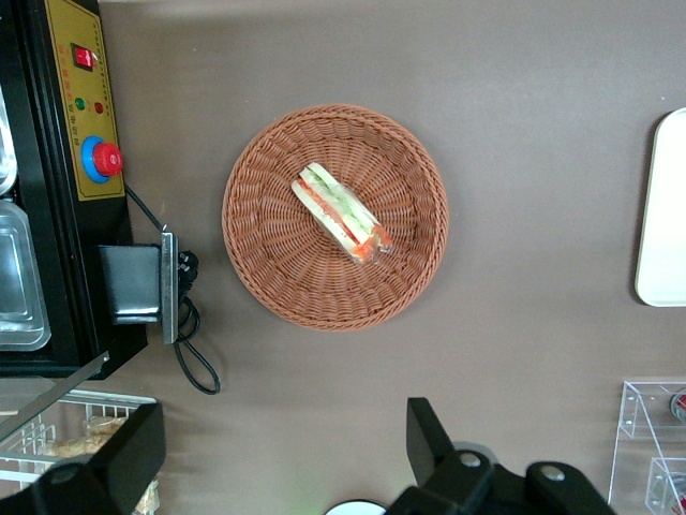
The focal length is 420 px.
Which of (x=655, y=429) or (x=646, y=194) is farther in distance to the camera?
(x=655, y=429)

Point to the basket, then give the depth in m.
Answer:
[279,264], 0.594 m

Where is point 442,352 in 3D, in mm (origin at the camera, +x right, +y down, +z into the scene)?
(145, 134, 625)

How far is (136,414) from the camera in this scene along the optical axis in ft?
0.426

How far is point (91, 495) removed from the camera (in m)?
0.089

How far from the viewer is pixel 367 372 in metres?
0.640

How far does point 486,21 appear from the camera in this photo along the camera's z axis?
524 mm

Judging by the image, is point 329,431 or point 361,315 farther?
point 329,431

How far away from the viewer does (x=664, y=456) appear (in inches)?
25.16

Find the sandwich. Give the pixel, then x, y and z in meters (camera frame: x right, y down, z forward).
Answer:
(340, 210), at (-0.007, -0.061, 0.486)

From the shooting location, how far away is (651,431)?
2.072ft

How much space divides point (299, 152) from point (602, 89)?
401 mm

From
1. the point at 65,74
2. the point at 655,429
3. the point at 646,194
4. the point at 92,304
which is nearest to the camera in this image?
the point at 65,74

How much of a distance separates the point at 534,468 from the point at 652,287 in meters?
0.614

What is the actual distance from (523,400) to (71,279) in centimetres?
64.2

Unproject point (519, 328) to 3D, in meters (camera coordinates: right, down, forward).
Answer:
(0.255, 0.097, 0.609)

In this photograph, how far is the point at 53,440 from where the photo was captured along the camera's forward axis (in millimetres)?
696

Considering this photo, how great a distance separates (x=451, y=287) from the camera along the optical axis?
60.2 cm

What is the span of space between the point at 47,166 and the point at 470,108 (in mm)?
506
